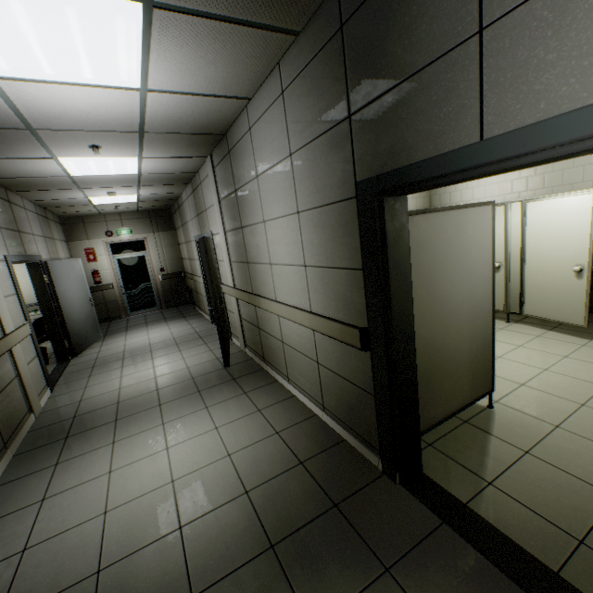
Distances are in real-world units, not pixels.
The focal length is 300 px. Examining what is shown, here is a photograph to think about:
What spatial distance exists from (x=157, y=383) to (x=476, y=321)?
4321 mm

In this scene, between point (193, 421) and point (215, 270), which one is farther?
point (215, 270)

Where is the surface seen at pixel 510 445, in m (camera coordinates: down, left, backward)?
(1.22, -1.77, -2.44)

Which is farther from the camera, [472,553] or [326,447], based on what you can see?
[326,447]

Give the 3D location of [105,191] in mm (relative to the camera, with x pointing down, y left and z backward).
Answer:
(-2154, 3920, -6074)

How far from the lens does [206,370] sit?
475 centimetres

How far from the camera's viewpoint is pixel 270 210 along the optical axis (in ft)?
10.5

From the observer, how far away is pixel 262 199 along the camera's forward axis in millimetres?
3295

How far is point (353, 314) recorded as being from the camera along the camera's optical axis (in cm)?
228

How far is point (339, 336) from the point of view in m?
2.44

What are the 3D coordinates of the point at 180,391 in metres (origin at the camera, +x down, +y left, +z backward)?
(1.33, 1.63, -4.15)

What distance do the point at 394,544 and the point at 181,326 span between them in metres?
6.88

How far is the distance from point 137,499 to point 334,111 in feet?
10.8

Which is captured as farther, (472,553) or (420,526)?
(420,526)

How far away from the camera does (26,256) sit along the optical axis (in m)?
5.03

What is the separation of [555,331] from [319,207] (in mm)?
4380

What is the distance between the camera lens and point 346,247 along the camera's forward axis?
7.17 ft

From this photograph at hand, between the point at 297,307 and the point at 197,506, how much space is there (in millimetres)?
1877

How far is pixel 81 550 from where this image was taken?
205 cm

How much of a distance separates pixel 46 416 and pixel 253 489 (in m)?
3.41

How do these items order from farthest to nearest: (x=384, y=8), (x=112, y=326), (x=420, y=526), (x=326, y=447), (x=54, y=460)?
(x=112, y=326)
(x=54, y=460)
(x=326, y=447)
(x=420, y=526)
(x=384, y=8)

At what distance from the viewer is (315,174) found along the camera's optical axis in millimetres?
2322

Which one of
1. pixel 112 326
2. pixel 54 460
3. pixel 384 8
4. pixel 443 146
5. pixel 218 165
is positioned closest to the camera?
pixel 443 146
